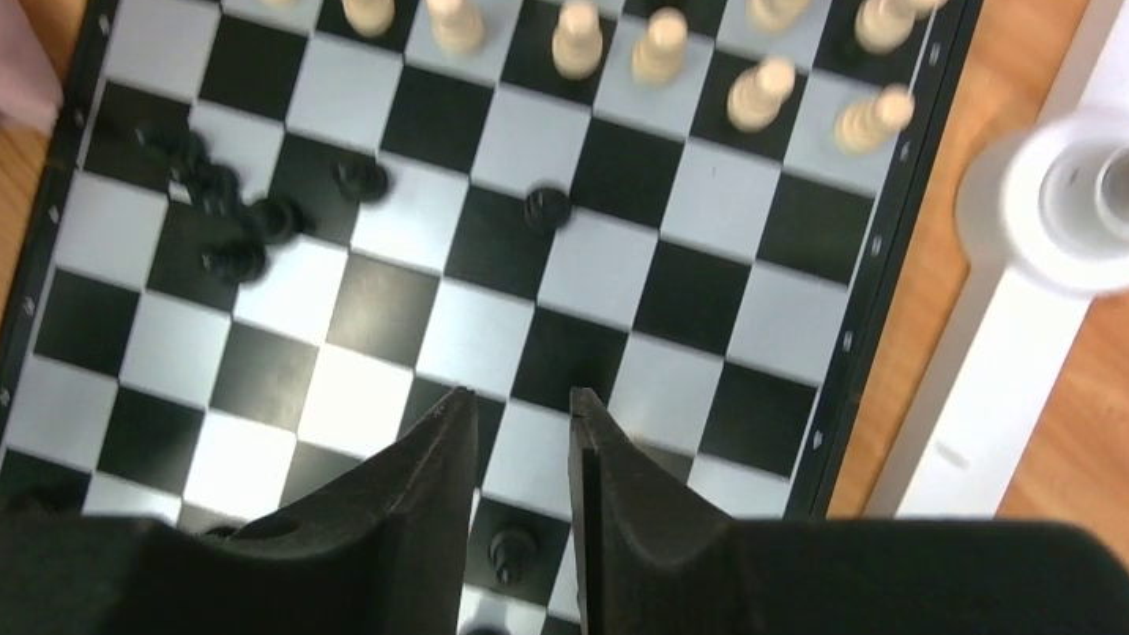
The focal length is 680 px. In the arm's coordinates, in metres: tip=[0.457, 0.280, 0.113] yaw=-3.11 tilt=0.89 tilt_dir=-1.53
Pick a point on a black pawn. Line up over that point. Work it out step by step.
Black pawn: pixel (514, 542)
Where the gripper would land: (534, 381)
Gap right in the image ≈ -0.007 m
Gap up in the image ≈ -0.052 m
Image right, in the arm's axes = (cos(yaw), sin(yaw)) = (cos(-3.11), sin(-3.11)) = (-1.000, -0.032)
Image up, in the arm's axes = (-sin(yaw), cos(yaw)) = (0.032, -1.000)
Move = gap right · image right + gap up · image up = -0.007 · (-1.000, -0.032) + (-0.052) · (0.032, -1.000) = (0.005, 0.052) m
Target = tip + move = (0.457, 0.280) + (0.005, 0.052) = (0.462, 0.332) m
Length of the move = √(0.005² + 0.052²) = 0.052 m
Lined up before the move (within 0.02 m)? 0.052 ≥ 0.02, so no
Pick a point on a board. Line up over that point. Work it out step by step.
Board: pixel (190, 393)
Where the gripper would land: (534, 381)
Gap right in the image ≈ -0.114 m
Gap up in the image ≈ -0.004 m
Image right, in the arm's axes = (cos(yaw), sin(yaw)) = (cos(-3.11), sin(-3.11)) = (-1.000, -0.032)
Image up, in the arm's axes = (-sin(yaw), cos(yaw)) = (0.032, -1.000)
Move = gap right · image right + gap up · image up = -0.114 · (-1.000, -0.032) + (-0.004) · (0.032, -1.000) = (0.114, 0.008) m
Target = tip + move = (0.457, 0.280) + (0.114, 0.008) = (0.571, 0.288) m
Length of the move = √(0.114² + 0.008²) = 0.114 m
Lined up before the move (within 0.02 m)? 0.114 ≥ 0.02, so no
